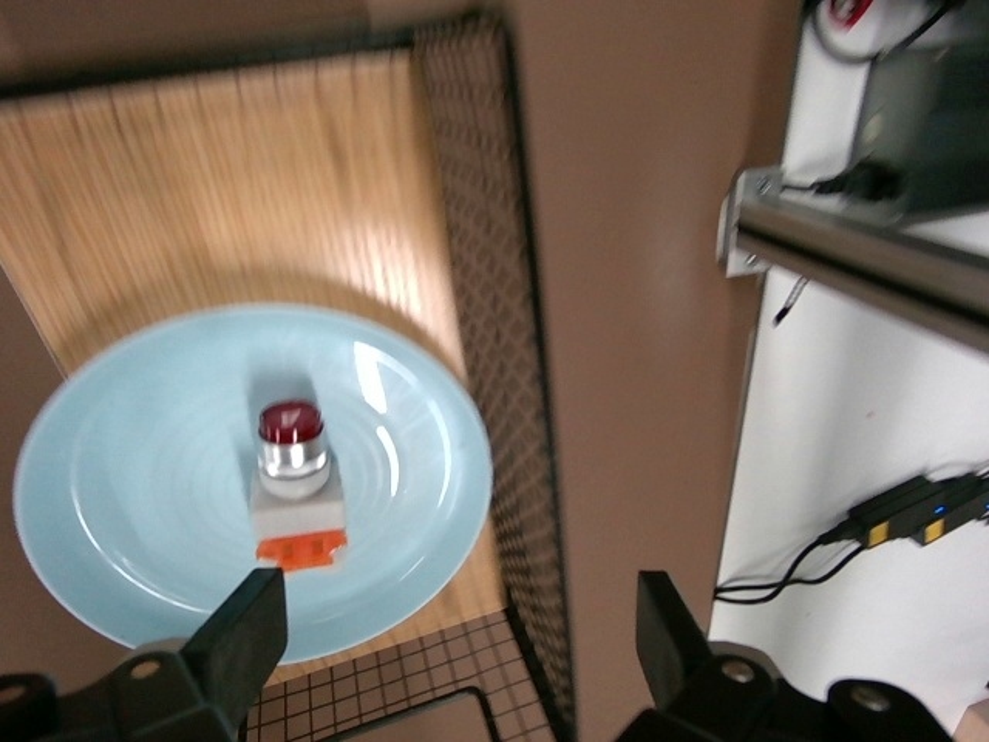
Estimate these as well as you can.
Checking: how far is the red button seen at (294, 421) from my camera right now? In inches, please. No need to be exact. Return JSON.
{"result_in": 10}

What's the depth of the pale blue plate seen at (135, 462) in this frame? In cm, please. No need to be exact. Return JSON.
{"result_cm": 25}

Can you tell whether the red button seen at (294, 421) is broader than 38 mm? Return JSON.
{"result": false}

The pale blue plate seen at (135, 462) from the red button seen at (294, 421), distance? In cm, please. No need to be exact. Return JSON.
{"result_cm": 7}

